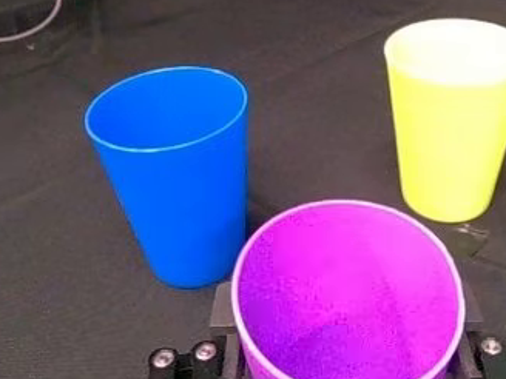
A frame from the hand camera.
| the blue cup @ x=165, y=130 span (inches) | 3.7 |
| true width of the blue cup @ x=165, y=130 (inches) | 2.1 |
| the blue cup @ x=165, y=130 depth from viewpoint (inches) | 10.8 |
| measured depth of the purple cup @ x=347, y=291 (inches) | 7.4 |
